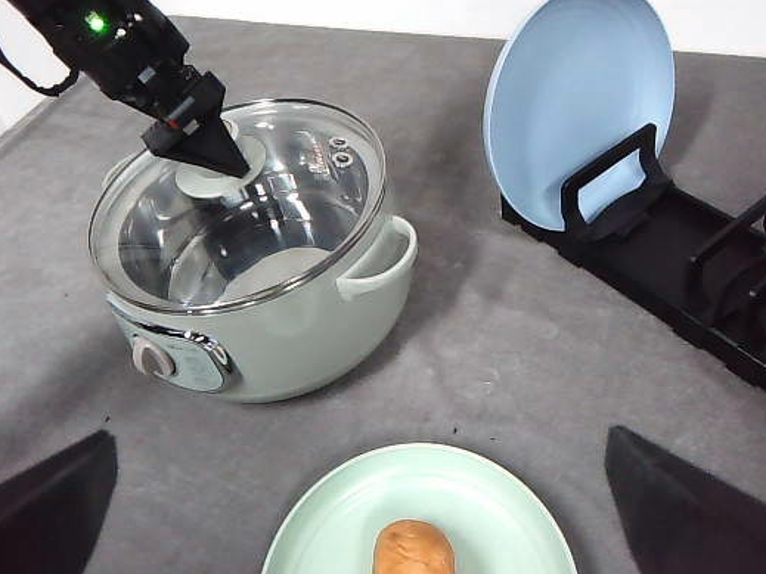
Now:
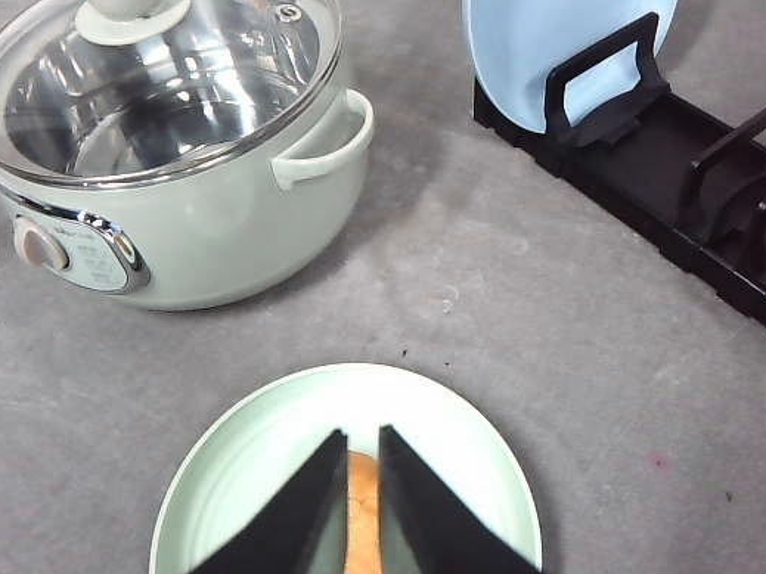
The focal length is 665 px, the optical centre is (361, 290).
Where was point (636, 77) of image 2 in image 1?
[642, 176]
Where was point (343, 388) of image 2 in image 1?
[404, 465]
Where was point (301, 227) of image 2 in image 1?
[361, 329]
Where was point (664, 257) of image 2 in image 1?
[678, 335]
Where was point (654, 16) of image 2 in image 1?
[652, 127]
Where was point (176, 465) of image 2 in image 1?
[268, 537]
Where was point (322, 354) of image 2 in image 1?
[384, 435]
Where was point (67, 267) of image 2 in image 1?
[174, 374]
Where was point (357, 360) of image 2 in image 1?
[415, 440]
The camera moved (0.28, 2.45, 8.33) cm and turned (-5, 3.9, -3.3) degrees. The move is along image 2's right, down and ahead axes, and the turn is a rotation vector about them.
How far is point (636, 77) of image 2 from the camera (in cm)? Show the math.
Match in image 1: (642, 176)
Lens distortion: small
Corrected for the turn = (642, 176) rotated by (5, -3.9, 3.3) degrees = (602, 134)
Disparity in y = 134 - 77 = 57 px
Pixels from centre = 134 - 290 = -156 px
Depth = (focal length · move down - pixels from centre · move ahead) / disparity = (665 · 2.45 - (-156) · 8.33) / 57 = (1629.25 - (-1299.48)) / 57 = 2928.73 / 57 = 51.4 cm
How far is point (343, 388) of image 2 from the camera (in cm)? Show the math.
Match in image 1: (404, 465)
Lens distortion: small
Corrected for the turn = (404, 465) rotated by (5, -3.9, 3.3) degrees = (350, 405)
Disparity in y = 405 - 388 = 17 px
Pixels from centre = 405 - 290 = 115 px
Depth = (focal length · move down - pixels from centre · move ahead) / disparity = (665 · 2.45 - 115 · 8.33) / 17 = (1629.25 - 957.95) / 17 = 671.3 / 17 = 39.5 cm
